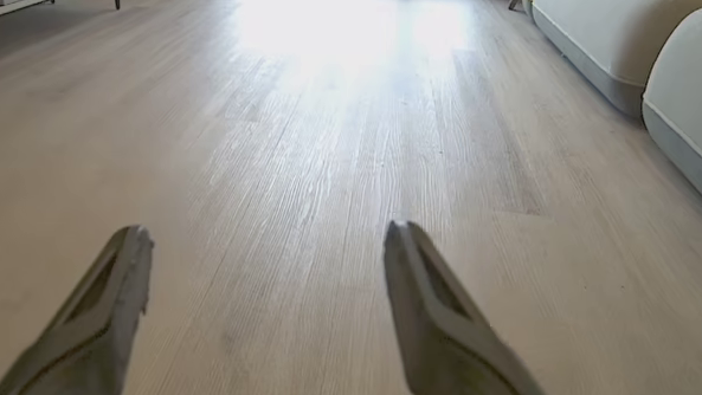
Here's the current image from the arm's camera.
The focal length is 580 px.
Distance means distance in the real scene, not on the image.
**Question:** distance between the spot at pixel (40,90) and the spot at pixel (657,390)? Tell me briefly.
**Answer:** I get 1.46 m.

**Question:** Checking: how far is the spot at pixel (2,278) from my camera right now? Tell me briefly.
**Answer:** About 0.80 m from the camera.

**Question:** For this photo, is the spot at pixel (78,41) or the spot at pixel (657,390) closer to the camera? Tell me briefly.
**Answer:** Should be the spot at pixel (657,390).

**Question:** Estimate the distance from the camera to the spot at pixel (168,72). Tell me briefly.
**Answer:** Approximately 1.65 m.

**Question:** What is the Euclidean distance between the spot at pixel (2,278) and the spot at pixel (156,194)? Tell me briefly.
**Answer:** Estimated: 0.31 m.

